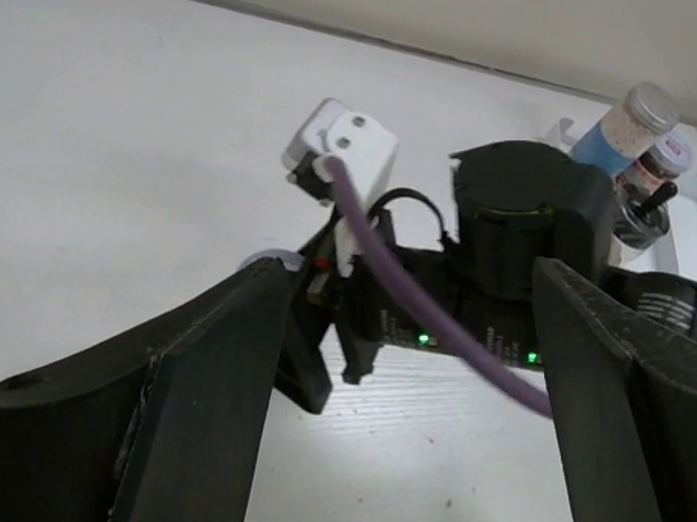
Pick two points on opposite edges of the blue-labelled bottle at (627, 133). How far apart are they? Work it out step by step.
Real span ≈ 5.6 cm
Edges: (608, 112), (644, 152)
Span in the image = sqrt((644 - 608)^2 + (152 - 112)^2) = 54 px
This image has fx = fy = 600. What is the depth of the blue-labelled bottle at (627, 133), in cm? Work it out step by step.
Depth = focal length * real span / span in the image = 600 * 5.6 / 54 = 62.2 cm
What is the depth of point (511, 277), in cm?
26.6
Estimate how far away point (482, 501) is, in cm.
45.9
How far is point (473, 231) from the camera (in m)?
0.260
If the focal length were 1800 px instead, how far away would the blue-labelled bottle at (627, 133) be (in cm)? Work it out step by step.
Depth = focal length * real span / span in the image = 1800 * 5.6 / 54 = 186.7 cm
